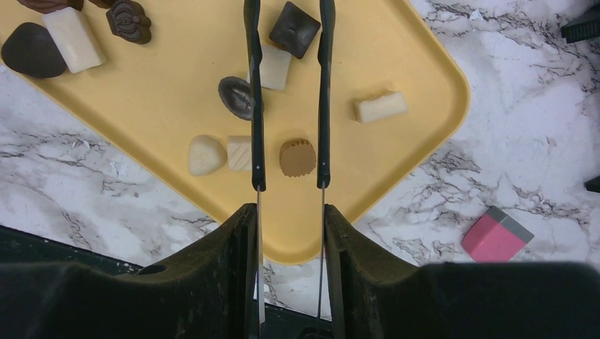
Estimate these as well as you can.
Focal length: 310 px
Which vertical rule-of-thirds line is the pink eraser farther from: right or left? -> left
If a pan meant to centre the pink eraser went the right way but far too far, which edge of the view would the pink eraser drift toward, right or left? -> left
